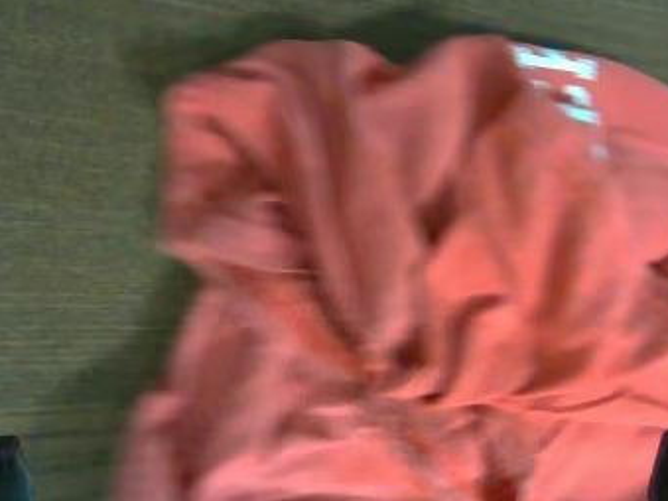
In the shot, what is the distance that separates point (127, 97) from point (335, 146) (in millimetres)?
73

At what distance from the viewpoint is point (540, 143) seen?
9.58 inches

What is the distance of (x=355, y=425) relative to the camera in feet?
0.752

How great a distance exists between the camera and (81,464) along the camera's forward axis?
0.213 meters

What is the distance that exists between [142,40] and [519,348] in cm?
17.6

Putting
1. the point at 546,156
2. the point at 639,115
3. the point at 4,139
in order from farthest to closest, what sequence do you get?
the point at 639,115
the point at 546,156
the point at 4,139

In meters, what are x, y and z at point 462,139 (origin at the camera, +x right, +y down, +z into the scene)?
(0.048, -0.042, 0.238)

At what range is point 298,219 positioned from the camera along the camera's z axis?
224 millimetres

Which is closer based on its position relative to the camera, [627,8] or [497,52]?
[497,52]

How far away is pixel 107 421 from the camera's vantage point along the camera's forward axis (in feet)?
0.710

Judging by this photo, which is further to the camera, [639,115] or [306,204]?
[639,115]

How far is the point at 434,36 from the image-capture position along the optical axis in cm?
26.1

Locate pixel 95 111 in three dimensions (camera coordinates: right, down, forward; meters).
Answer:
(-0.080, -0.047, 0.215)

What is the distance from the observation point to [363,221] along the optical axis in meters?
0.221

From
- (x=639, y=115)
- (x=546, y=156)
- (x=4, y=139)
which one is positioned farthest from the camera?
(x=639, y=115)

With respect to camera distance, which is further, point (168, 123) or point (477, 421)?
point (477, 421)

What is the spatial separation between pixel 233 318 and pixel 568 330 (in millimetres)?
128

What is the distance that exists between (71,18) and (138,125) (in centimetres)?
4.0

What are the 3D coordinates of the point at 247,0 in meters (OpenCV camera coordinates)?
(-0.032, -0.091, 0.233)

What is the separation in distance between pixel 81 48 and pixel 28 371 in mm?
108

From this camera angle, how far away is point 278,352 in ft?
0.732

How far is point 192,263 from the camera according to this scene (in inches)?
8.85

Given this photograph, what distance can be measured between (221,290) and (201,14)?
0.323ft
